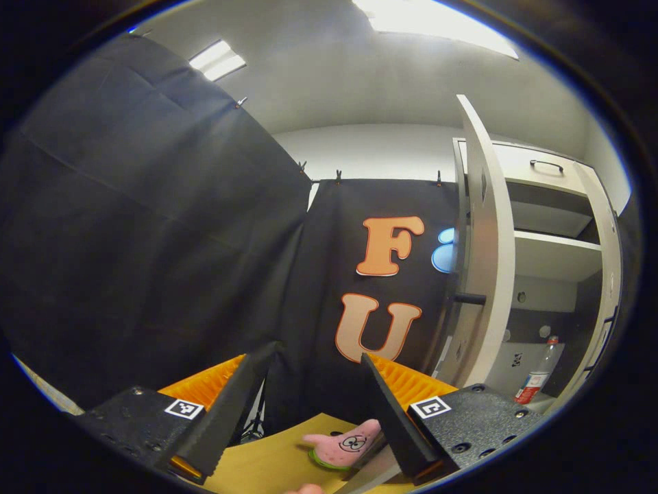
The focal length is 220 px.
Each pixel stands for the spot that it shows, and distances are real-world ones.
Measure how far point (324, 140) and point (292, 237) are from each other. A rough figure will do.
Answer:
129 centimeters.
Is point (361, 306) nearer than 50 centimeters to the camera or not? True or false?
Answer:
False.
At what distance from the camera does point (133, 157) appear? A rough figure will do.
Answer:
33 centimeters.
In terms of depth, which comes first from the camera: point (324, 140) or point (434, 258)?
Answer:
Point (434, 258).
Point (146, 344) vs point (186, 328), which is nearer the lens?
Answer:
Point (146, 344).
What distance separates point (292, 237) from the camera? A rough figure will do.
Answer:
104 centimeters.
